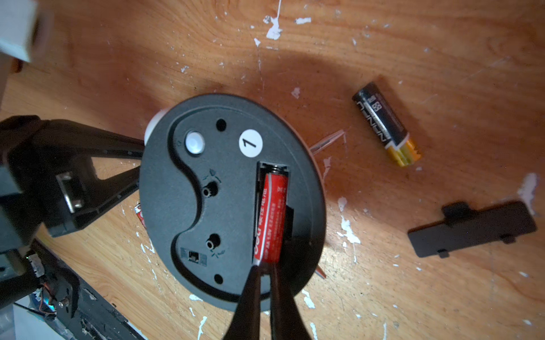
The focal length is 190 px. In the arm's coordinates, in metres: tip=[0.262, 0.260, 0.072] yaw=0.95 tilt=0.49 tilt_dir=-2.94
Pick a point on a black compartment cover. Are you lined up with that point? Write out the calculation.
Black compartment cover: pixel (471, 228)
Spot straight below the gripper: (267, 274)
Error right in the picture ≈ 0.103 m
Error up in the picture ≈ 0.016 m
Picture right, in the arm's axes = (cos(yaw), sin(yaw)) = (cos(0.95), sin(0.95)) = (0.582, 0.813)
Picture up, in the arm's axes = (-sin(yaw), cos(yaw)) = (-0.813, 0.582)
Move = error right * picture right + error up * picture up = 0.103 * (0.582, 0.813) + 0.016 * (-0.813, 0.582) = (0.047, 0.093) m
New position = tip + move = (0.262, 0.260) + (0.047, 0.093) = (0.309, 0.353) m
Length of the move = sqrt(0.047^2 + 0.093^2) = 0.104 m
Lined up (within 0.02 m)? 0.104 >= 0.02, so no
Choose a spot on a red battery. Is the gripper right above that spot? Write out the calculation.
Red battery: pixel (273, 214)
Spot straight below the gripper: (267, 274)
Error right in the picture ≈ 0.002 m
Error up in the picture ≈ 0.028 m
Picture right, in the arm's axes = (cos(yaw), sin(yaw)) = (cos(0.95), sin(0.95)) = (0.582, 0.813)
Picture up, in the arm's axes = (-sin(yaw), cos(yaw)) = (-0.813, 0.582)
Move = error right * picture right + error up * picture up = 0.002 * (0.582, 0.813) + 0.028 * (-0.813, 0.582) = (-0.022, 0.018) m
New position = tip + move = (0.262, 0.260) + (-0.022, 0.018) = (0.240, 0.278) m
Length of the move = sqrt((-0.022)^2 + 0.018^2) = 0.028 m
Lined up (within 0.02 m)? 0.028 >= 0.02, so no
